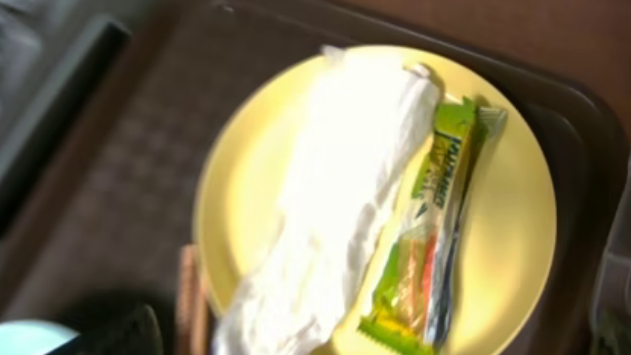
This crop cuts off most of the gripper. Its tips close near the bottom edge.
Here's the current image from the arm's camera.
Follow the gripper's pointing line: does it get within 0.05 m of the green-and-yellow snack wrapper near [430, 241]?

No.

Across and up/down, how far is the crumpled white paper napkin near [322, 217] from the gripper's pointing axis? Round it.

Left 0.03 m; down 0.06 m.

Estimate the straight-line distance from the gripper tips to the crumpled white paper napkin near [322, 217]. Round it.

0.17 m.

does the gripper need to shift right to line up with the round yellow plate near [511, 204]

Yes.

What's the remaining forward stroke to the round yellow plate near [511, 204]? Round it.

0.15 m.

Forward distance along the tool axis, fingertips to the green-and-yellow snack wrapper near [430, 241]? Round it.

0.14 m.

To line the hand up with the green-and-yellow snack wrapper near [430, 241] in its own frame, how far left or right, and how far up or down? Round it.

Right 0.03 m; down 0.06 m.

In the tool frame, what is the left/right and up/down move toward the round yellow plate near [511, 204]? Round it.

Right 0.07 m; down 0.05 m.

